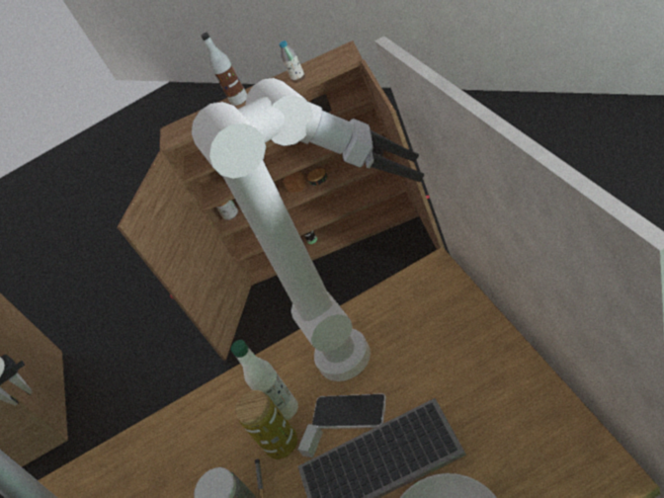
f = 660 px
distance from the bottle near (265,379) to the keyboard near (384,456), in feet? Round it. 1
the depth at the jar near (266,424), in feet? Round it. 4
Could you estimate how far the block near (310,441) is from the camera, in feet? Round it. 4
